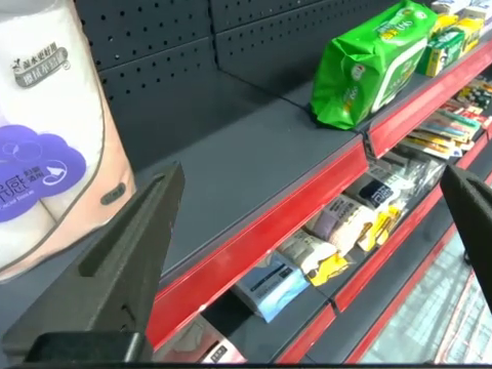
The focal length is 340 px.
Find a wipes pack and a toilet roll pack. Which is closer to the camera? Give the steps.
Wipes pack: pixel (370, 57), depth ≈ 36.1 cm
Toilet roll pack: pixel (47, 174), depth ≈ 26.6 cm
Compare the depths: 26.6 < 36.1
Closer: toilet roll pack
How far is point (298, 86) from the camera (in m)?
0.532
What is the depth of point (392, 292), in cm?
114.0
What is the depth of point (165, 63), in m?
0.521
